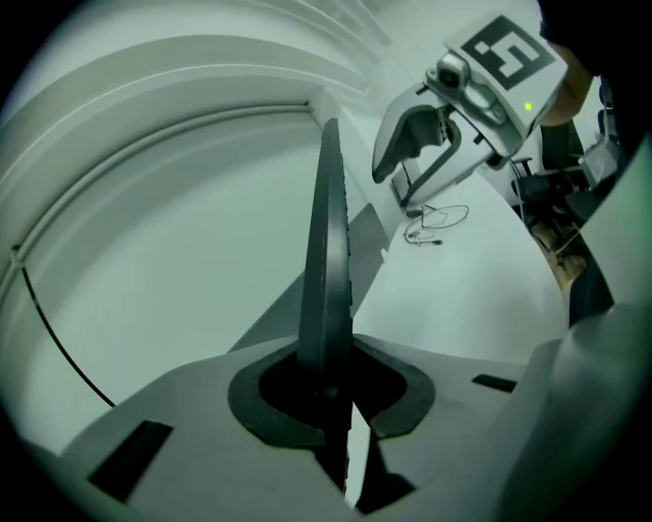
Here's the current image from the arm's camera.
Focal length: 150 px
Along the viewing direction, how far away is the surface at (295, 222)? Give it in cm. Write numbers in words.
sixty-eight centimetres
Depth to the surface at (396, 275), please. Give it in cm. Write numbers in words.
fifty-seven centimetres
Can you estimate how far the surface at (406, 154) is from the surface at (295, 222)? Give it in cm. Write numbers in words.
fifty-nine centimetres
How far apart, point to point, are the surface at (361, 144) and the surface at (389, 169)? Give it in cm. Write numbers in words.
ninety-eight centimetres
How far does the surface at (389, 169) lie from the point of view of this shot? Give it in cm. Write numbers in words.
fourteen centimetres
The surface at (406, 154) and the surface at (304, 137): how much farther off is the second one? Give it in cm. Write numbers in words.
sixty-five centimetres
Find the distance between the surface at (361, 144) and the camera. Give it in cm. Write numbers in words.
eighty-five centimetres
